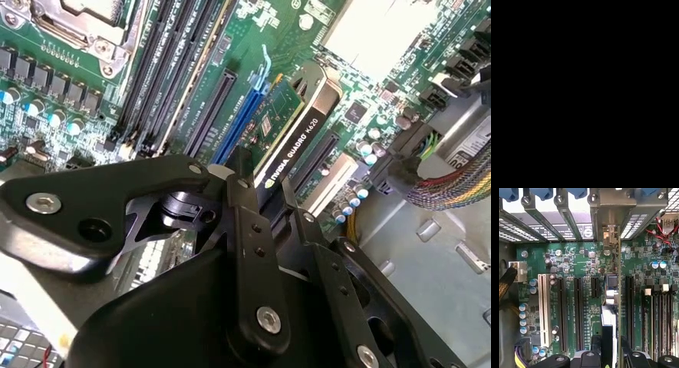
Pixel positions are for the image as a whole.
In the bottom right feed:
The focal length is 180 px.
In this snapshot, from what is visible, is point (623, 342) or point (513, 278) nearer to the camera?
point (623, 342)

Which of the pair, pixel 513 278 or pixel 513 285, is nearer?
pixel 513 278

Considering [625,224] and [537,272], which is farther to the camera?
[537,272]

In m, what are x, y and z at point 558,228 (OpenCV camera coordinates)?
(-0.026, -0.044, 0.163)

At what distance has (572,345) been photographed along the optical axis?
0.222 m

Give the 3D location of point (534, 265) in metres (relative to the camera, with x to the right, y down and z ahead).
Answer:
(-0.066, -0.015, 0.224)

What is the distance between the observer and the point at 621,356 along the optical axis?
12.5cm

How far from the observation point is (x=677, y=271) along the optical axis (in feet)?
0.706

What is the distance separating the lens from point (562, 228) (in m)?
0.165

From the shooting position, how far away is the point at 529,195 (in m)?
0.112

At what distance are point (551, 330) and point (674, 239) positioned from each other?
7.19 inches

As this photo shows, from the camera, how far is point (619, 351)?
13.4cm

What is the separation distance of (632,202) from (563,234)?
93 millimetres

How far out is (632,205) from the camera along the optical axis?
11.0 cm

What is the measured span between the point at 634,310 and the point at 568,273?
0.300ft

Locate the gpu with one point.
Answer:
(609,311)

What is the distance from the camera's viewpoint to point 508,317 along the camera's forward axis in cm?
21.1

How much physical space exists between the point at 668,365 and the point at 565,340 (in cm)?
14.7
